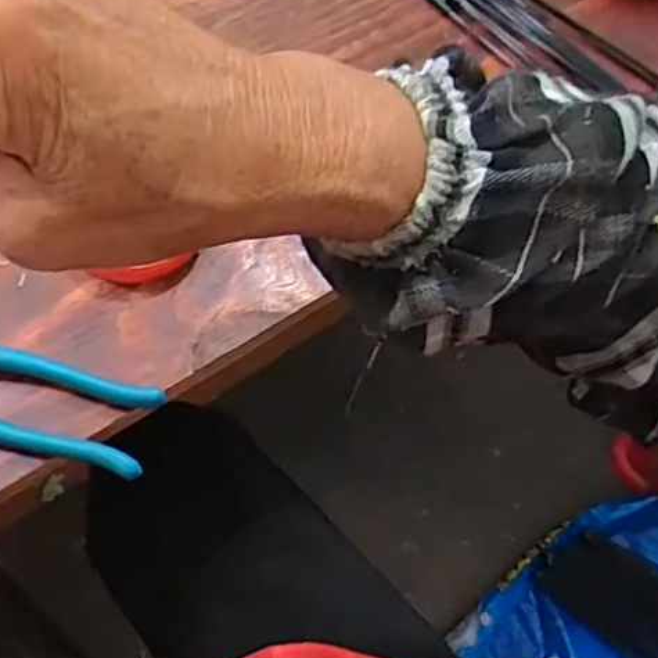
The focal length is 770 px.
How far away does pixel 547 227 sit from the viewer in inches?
8.31

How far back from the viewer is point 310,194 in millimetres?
189

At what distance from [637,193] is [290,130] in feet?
0.35

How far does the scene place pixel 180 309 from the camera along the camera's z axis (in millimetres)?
410

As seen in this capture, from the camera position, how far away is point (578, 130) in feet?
0.69

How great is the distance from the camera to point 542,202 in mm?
209

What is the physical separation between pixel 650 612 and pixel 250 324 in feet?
2.94

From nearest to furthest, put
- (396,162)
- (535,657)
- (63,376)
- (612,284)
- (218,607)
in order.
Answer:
(396,162) → (612,284) → (63,376) → (218,607) → (535,657)

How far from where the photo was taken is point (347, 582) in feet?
1.66

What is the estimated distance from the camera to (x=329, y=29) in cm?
53.0

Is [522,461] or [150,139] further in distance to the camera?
[522,461]

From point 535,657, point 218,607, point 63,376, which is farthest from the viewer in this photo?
point 535,657

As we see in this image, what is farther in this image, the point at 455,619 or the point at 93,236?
the point at 455,619

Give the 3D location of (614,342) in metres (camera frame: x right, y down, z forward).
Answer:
(0.094, 0.004, 0.264)

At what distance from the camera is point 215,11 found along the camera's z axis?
523 millimetres

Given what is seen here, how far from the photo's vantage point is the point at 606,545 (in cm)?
111.4

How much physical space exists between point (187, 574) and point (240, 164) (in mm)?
408

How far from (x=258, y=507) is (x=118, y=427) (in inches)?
6.75

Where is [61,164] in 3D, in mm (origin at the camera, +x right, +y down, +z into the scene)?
(-56, -35, 158)

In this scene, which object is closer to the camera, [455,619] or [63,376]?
[63,376]

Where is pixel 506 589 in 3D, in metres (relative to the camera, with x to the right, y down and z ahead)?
(0.241, 0.355, 1.098)

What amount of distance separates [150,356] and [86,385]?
36mm

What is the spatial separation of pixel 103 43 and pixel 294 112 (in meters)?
0.05
